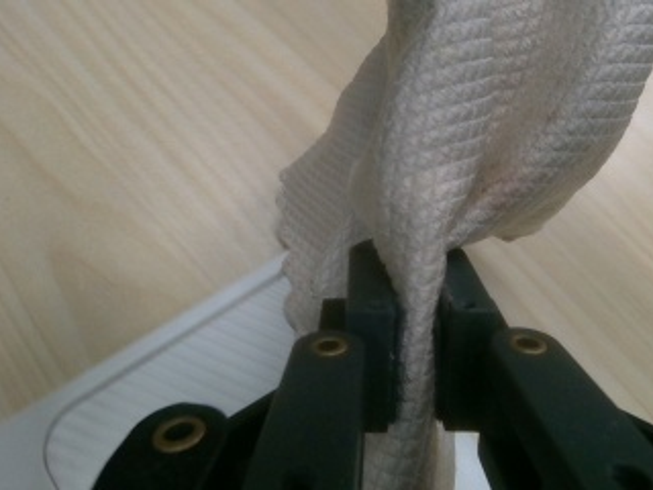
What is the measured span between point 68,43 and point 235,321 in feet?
0.482

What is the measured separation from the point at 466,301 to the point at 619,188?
0.167m

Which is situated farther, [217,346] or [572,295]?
[572,295]

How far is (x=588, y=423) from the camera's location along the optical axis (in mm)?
50

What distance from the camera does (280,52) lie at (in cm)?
20.4

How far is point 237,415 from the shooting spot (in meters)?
0.064

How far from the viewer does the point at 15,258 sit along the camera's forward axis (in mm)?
158

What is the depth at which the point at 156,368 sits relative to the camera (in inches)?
5.00

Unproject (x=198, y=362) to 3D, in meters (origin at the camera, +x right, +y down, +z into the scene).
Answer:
(-0.036, 0.033, 0.129)

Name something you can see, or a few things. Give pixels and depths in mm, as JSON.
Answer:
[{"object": "white cloth", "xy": [462, 154], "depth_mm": 77}]

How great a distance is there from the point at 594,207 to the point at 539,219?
0.391 ft

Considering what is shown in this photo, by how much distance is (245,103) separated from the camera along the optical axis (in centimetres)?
19.1

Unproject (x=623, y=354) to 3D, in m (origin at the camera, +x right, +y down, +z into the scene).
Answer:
(0.116, 0.043, 0.163)

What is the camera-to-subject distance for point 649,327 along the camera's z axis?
16.8 cm

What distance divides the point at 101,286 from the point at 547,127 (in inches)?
5.70

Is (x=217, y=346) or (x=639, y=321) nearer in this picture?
(x=217, y=346)

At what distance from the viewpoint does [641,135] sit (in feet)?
0.680
